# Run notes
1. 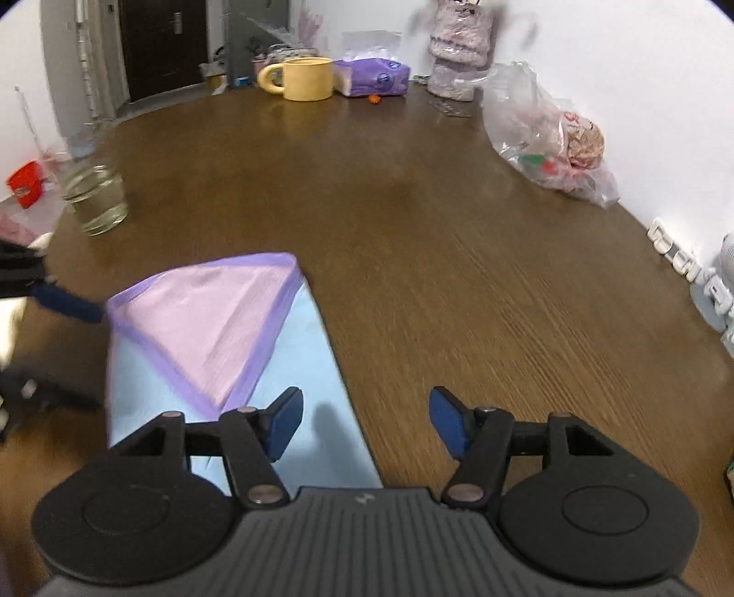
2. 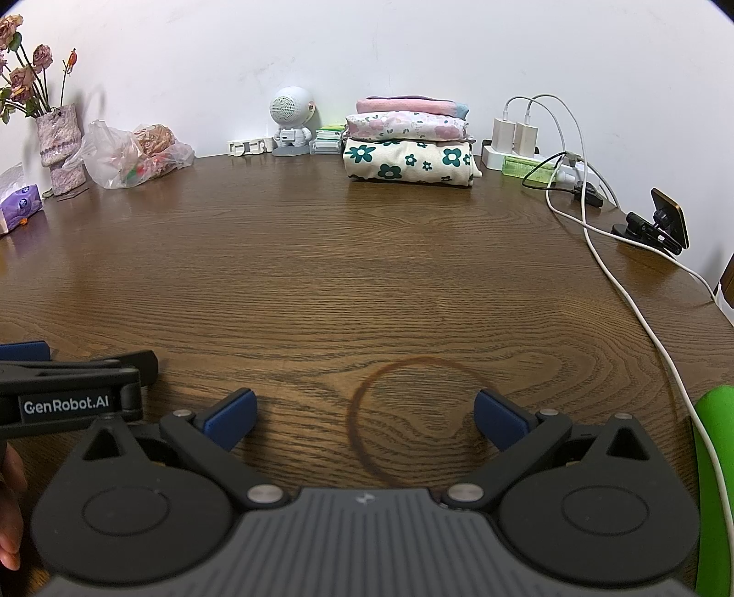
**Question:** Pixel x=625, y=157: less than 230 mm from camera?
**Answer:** no

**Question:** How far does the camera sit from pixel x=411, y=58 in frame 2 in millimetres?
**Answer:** 497 mm, roughly.

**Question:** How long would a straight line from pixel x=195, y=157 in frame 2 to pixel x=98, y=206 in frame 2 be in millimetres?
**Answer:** About 271 mm apart.

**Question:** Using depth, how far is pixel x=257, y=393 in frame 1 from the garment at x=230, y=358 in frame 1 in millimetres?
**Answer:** I'd say 31 mm.

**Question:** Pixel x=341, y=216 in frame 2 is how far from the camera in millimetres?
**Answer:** I'd say 331 mm.

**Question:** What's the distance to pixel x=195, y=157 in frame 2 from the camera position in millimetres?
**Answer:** The camera is 638 mm from pixel x=195, y=157 in frame 2.

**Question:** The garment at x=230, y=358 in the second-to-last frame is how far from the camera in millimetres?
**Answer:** About 201 mm from the camera.

